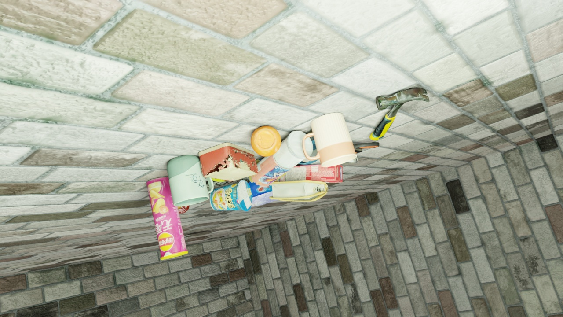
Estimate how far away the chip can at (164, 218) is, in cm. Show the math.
Opposite edges: (158, 178), (174, 257)
Physical size parallel to the image plane ≈ 21.7 cm
Size in pixels = √((174 − 158)² + (257 − 178)²) = 81 px
Focal length ≈ 400 px
Distance from the camera = focal length × physical size ÷ size in pixels = 400 × 21.7 ÷ 81 = 107.2 cm
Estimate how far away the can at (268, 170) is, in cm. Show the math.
Opposite edges: (271, 155), (251, 182)
Physical size parallel to the image plane ≈ 9.8 cm
Size in pixels = √((271 − 251)² + (182 − 155)²) = 34 px
Distance from the camera = focal length × physical size ÷ size in pixels = 400 × 9.8 ÷ 34 = 115.3 cm
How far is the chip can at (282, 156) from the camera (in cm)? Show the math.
Opposite edges: (258, 185), (309, 137)
Physical size parallel to the image plane ≈ 17.9 cm
Size in pixels = √((309 − 258)² + (185 − 137)²) = 70 px
Distance from the camera = focal length × physical size ÷ size in pixels = 400 × 17.9 ÷ 70 = 102.3 cm
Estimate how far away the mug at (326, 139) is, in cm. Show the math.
Opposite edges: (319, 116), (335, 165)
Physical size parallel to the image plane ≈ 11.9 cm
Size in pixels = √((335 − 319)² + (165 − 116)²) = 52 px
Distance from the camera = focal length × physical size ÷ size in pixels = 400 × 11.9 ÷ 52 = 91.5 cm
